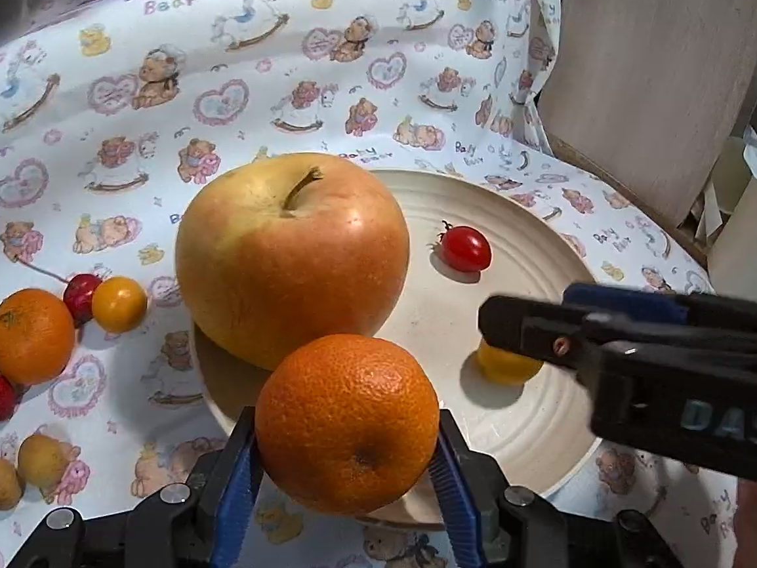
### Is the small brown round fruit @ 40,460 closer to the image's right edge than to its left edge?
No

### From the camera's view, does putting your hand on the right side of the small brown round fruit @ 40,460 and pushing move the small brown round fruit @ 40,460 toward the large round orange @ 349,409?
No

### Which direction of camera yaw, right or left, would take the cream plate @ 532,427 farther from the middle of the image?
Left

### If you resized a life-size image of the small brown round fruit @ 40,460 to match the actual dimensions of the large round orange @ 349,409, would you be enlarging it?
Yes

